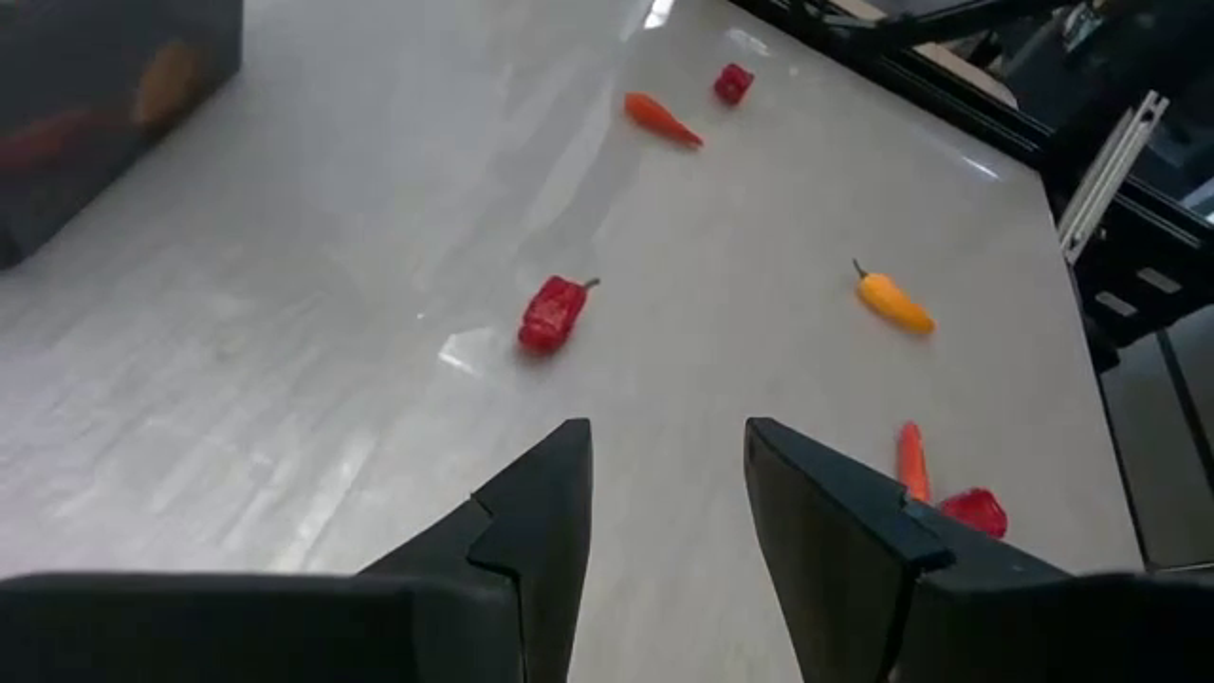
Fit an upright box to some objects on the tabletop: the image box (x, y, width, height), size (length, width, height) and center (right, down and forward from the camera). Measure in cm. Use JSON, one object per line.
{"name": "red pepper", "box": [518, 275, 80, 80], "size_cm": [3.8, 2.2, 2.1], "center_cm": [-2.6, -1.0, 28.0]}

